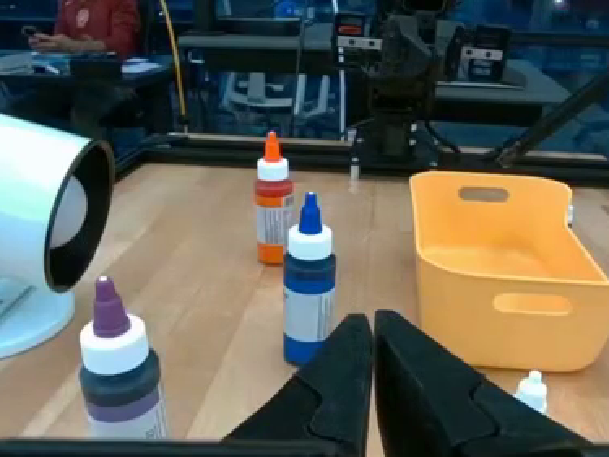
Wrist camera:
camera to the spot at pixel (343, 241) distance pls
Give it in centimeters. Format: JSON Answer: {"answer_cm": 54}
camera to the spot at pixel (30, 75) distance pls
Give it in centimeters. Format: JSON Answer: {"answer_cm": 189}
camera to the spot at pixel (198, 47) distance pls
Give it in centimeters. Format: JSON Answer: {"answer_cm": 103}
